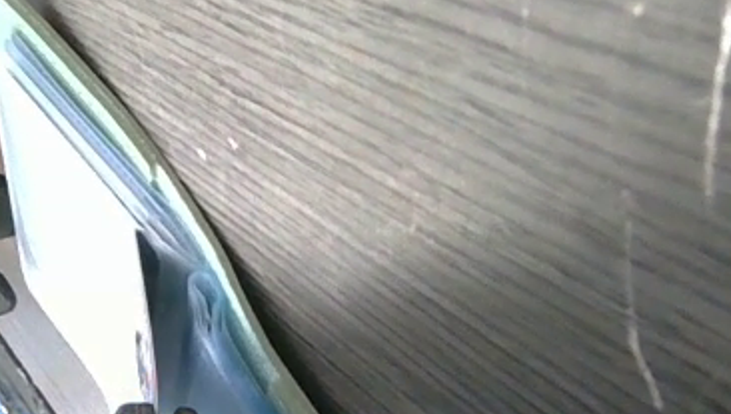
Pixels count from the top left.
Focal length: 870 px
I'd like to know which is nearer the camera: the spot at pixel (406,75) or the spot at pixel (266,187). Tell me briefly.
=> The spot at pixel (406,75).
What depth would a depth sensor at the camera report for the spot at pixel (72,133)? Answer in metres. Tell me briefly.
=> Maybe 0.160 meters.
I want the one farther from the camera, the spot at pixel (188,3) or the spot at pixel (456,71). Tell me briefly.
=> The spot at pixel (188,3), I'd say.
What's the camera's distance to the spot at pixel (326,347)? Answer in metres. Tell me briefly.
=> Around 0.128 meters.
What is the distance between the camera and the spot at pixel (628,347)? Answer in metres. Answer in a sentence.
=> I'd estimate 0.082 meters.
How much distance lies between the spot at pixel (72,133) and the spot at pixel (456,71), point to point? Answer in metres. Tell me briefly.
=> About 0.098 meters.
